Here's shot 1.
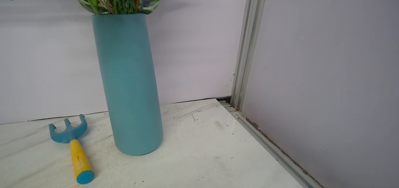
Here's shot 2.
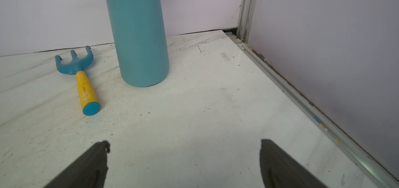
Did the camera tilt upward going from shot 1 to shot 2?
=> No
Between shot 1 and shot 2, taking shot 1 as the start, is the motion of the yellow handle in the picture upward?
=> Yes
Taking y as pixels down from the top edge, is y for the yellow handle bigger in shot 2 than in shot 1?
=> No
